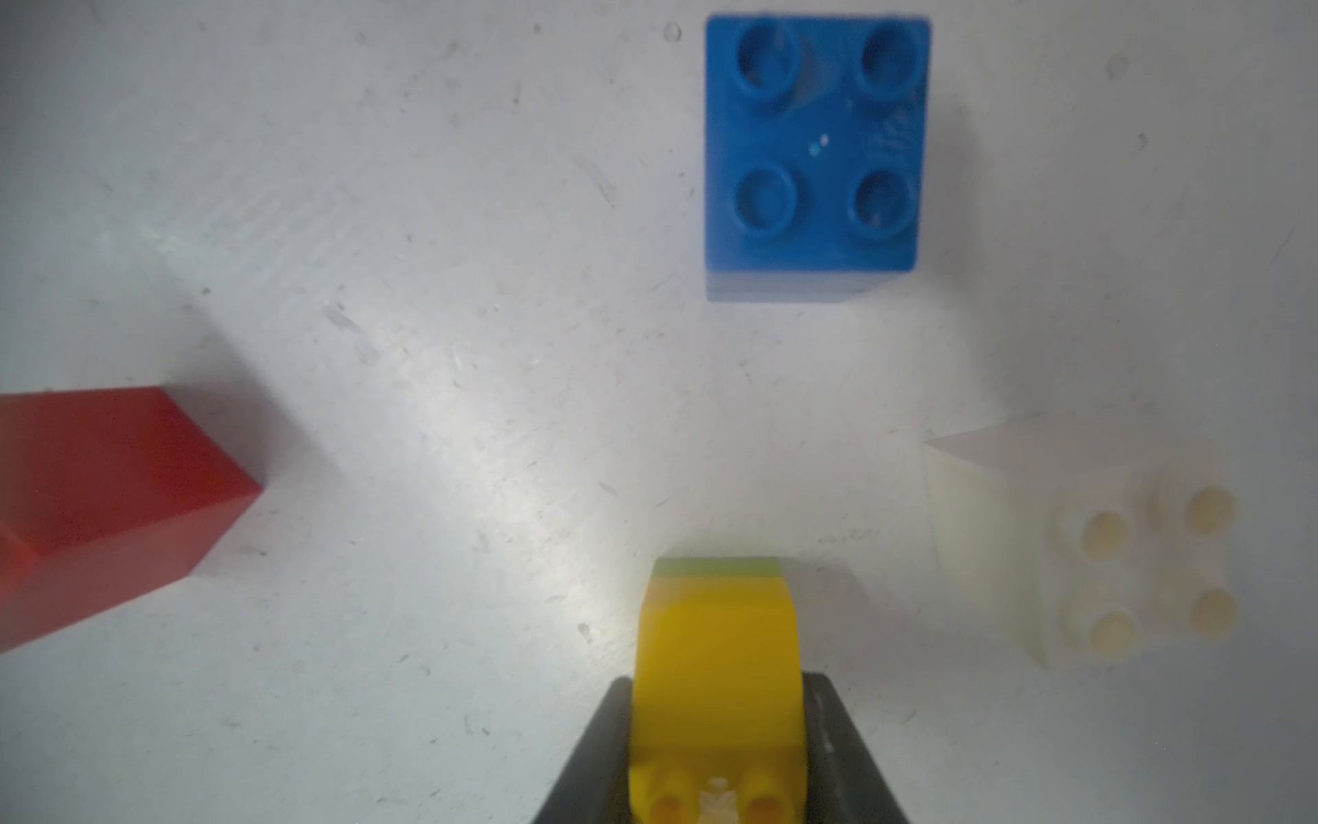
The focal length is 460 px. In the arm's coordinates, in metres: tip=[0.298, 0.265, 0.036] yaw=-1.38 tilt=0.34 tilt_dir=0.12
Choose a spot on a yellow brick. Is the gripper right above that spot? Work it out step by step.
Yellow brick: pixel (716, 641)
Spot straight below the gripper: (695, 688)
Offset right in the image ≈ 0.003 m
Offset up in the image ≈ 0.014 m
Image right, in the arm's axes = (cos(yaw), sin(yaw)) = (cos(-1.38), sin(-1.38)) = (0.190, -0.982)
Image up, in the arm's axes = (-sin(yaw), cos(yaw)) = (0.982, 0.190)
Move = offset right × image right + offset up × image up = 0.003 × (0.190, -0.982) + 0.014 × (0.982, 0.190) = (0.014, 0.000) m
Goal = tip + move = (0.298, 0.265) + (0.014, 0.000) = (0.312, 0.265) m
Distance to move = √(0.014² + 0.000²) = 0.014 m
Lined up (within 0.02 m)? 0.014 < 0.02, so yes
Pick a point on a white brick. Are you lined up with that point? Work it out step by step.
White brick: pixel (1084, 542)
Spot straight below the gripper: (695, 688)
Offset right in the image ≈ 0.060 m
Offset up in the image ≈ 0.035 m
Image right, in the arm's axes = (cos(yaw), sin(yaw)) = (cos(-1.38), sin(-1.38)) = (0.190, -0.982)
Image up, in the arm's axes = (-sin(yaw), cos(yaw)) = (0.982, 0.190)
Move = offset right × image right + offset up × image up = 0.060 × (0.190, -0.982) + 0.035 × (0.982, 0.190) = (0.046, -0.052) m
Goal = tip + move = (0.298, 0.265) + (0.046, -0.052) = (0.344, 0.213) m
Distance to move = √(0.046² + (-0.052)²) = 0.069 m
Lined up (within 0.02 m)? 0.069 ≥ 0.02, so no
